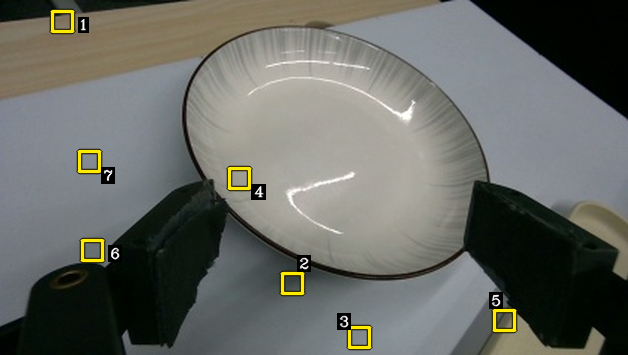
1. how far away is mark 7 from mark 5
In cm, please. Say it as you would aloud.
Twenty-five centimetres.
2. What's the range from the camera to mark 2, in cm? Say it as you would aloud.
Sixteen centimetres.
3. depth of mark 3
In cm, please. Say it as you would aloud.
Sixteen centimetres.
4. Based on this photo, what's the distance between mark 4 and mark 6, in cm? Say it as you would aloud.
Eight centimetres.
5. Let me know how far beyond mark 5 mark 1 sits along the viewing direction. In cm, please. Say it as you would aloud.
Six centimetres.
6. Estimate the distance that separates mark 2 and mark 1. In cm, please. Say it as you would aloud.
Twenty-six centimetres.
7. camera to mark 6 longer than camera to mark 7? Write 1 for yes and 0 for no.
0
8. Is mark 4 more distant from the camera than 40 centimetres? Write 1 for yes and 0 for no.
0
